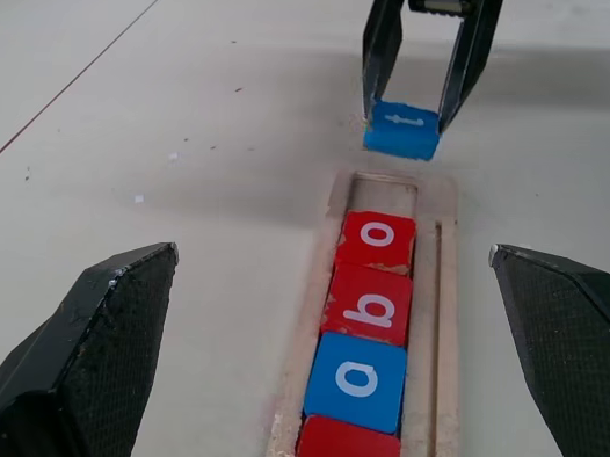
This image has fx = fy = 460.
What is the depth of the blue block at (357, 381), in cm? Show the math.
Physical size ~ 3.1 cm
Edge pixels: (312, 372), (401, 391)
Size in the image = sqrt((401 - 312)**2 + (391 - 372)**2) = 91 px
Distance from the camera = focal length * physical size / size in the image = 460 * 3.1 / 91 = 15.7 cm
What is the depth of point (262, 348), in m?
0.167
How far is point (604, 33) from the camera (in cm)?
32.7
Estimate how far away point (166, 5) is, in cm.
37.1
